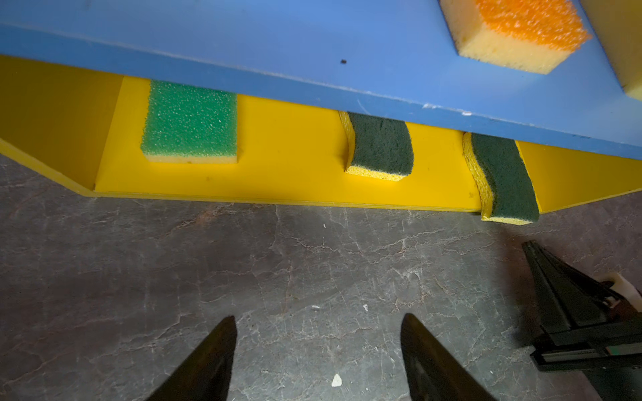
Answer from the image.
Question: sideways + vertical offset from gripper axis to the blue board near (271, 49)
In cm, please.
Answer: I'd say 1.8 centimetres to the left and 9.7 centimetres up.

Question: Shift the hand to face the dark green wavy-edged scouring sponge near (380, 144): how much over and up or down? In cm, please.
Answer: Adjust 6.2 centimetres to the right and 3.1 centimetres up.

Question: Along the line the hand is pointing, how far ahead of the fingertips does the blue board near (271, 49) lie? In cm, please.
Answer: The blue board near (271, 49): 3.8 centimetres.

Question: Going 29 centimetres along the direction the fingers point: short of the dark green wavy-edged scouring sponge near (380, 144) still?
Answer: no

